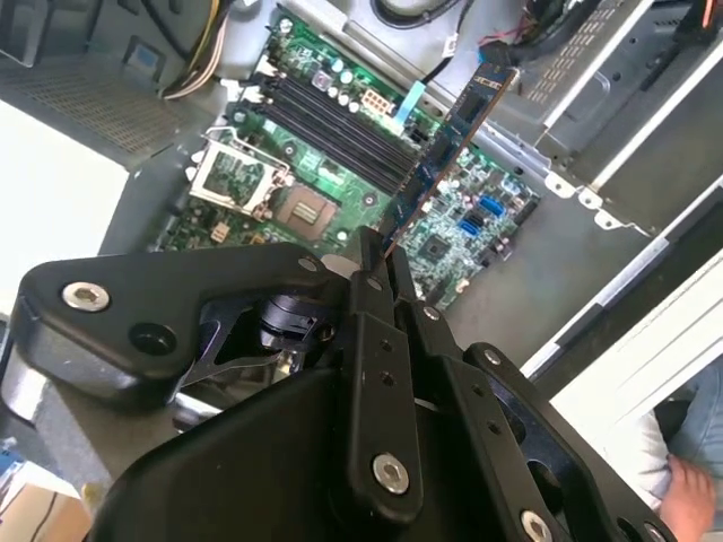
In this image, which is closer: the ram at pixel (452, 141) or pixel (109, 171)? Use a full sentence.
Between the ram at pixel (452, 141) and pixel (109, 171), the one closer to the camera is the ram at pixel (452, 141).

Estimate depth: pixel (112, 365). Use a full sentence.
Looking through the camera, pixel (112, 365) is about 6.4 cm away.

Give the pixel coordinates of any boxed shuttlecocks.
The camera can't see the boxed shuttlecocks from here.

